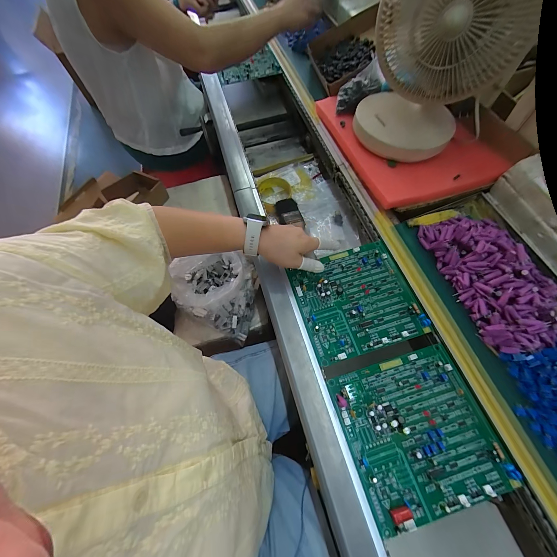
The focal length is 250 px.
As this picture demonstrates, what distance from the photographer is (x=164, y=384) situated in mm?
249

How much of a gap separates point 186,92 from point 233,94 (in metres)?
0.169

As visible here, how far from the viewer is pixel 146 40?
1.738 ft

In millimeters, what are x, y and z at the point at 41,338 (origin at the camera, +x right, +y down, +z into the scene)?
(-175, 44, 186)

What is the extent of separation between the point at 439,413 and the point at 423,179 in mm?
402

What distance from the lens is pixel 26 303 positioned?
0.190 meters

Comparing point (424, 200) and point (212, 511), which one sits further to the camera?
point (424, 200)

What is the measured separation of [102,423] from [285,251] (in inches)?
10.95

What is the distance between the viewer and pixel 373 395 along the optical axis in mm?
358

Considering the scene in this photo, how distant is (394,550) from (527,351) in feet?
1.140

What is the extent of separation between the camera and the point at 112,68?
2.018ft

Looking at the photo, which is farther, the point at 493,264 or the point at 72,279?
the point at 493,264

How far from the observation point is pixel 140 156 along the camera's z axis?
83.2cm

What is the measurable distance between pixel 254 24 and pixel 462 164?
51.7cm

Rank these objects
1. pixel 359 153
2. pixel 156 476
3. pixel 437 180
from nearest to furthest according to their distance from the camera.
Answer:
pixel 156 476 → pixel 437 180 → pixel 359 153

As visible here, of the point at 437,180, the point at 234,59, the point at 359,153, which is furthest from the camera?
the point at 234,59

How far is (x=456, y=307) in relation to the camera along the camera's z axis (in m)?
0.398

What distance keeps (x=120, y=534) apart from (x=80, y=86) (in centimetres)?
246.0

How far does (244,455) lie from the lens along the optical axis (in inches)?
13.85

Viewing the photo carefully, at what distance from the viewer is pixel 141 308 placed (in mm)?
308

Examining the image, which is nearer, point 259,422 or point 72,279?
point 72,279

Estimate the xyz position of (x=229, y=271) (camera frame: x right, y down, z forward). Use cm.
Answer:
(-12.9, -1.7, 66.1)

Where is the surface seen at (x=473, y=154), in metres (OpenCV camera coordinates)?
(0.376, -0.239, 0.487)
